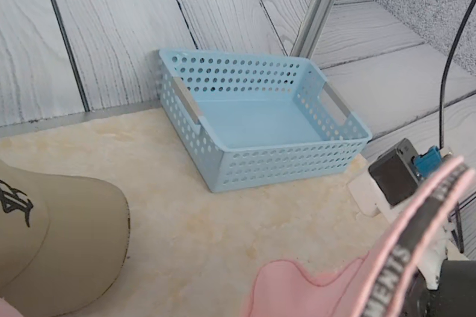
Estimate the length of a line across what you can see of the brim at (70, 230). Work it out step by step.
Real span ≈ 14.3 cm
Edges: (53, 316), (82, 178)
Apparent span = √((82 − 53)² + (316 − 178)²) = 141 px
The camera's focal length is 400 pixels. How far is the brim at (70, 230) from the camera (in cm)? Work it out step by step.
Distance from the camera = focal length × real span / apparent span = 400 × 14.3 / 141 = 40.6 cm
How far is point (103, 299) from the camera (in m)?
0.403
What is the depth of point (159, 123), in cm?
59.1
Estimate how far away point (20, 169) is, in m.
0.417
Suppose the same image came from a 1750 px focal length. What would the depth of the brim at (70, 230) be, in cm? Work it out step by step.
Distance from the camera = focal length × real span / apparent span = 1750 × 14.3 / 141 = 177.5 cm
